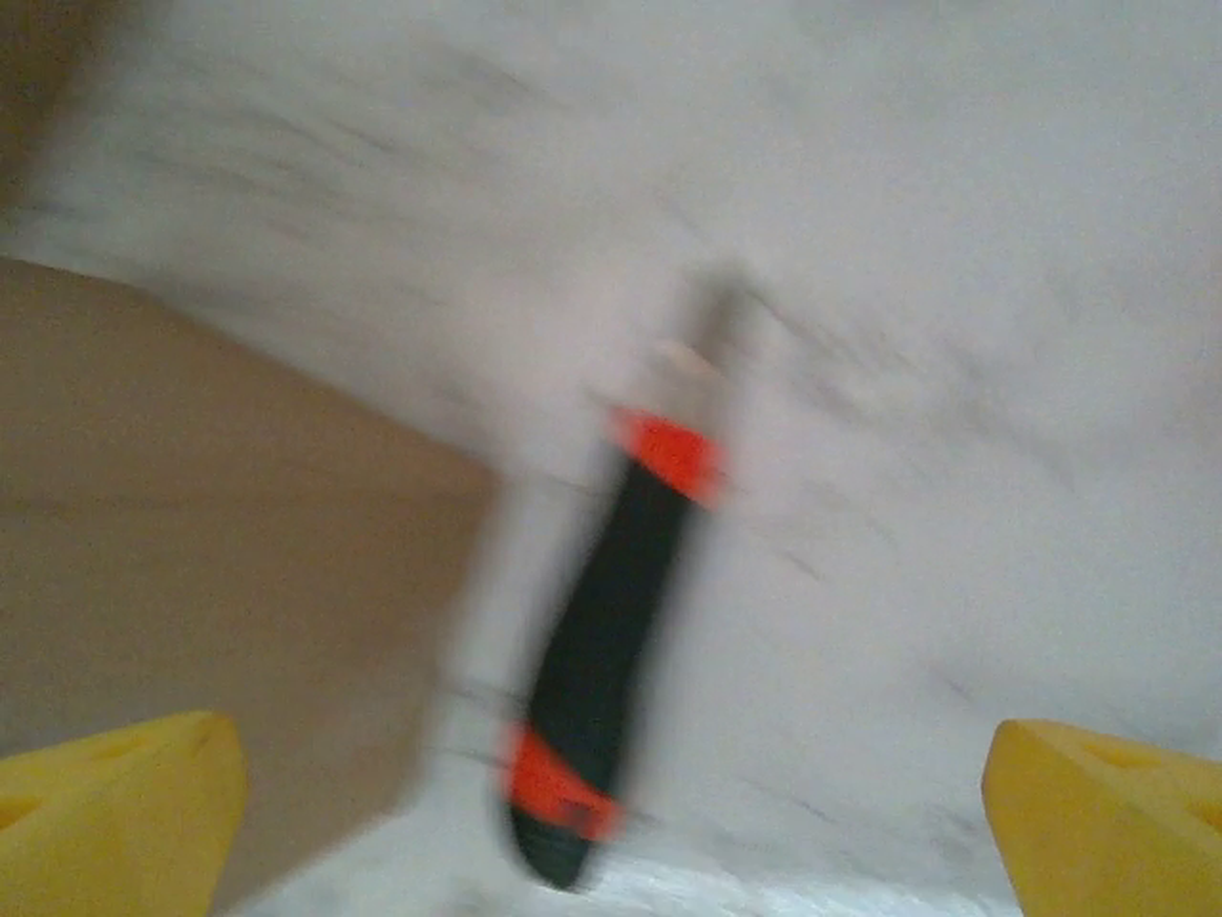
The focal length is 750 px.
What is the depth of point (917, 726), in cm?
20.2
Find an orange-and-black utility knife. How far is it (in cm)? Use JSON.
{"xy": [575, 725], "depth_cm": 22.5}
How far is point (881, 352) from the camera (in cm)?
20.5
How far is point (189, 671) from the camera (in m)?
0.16
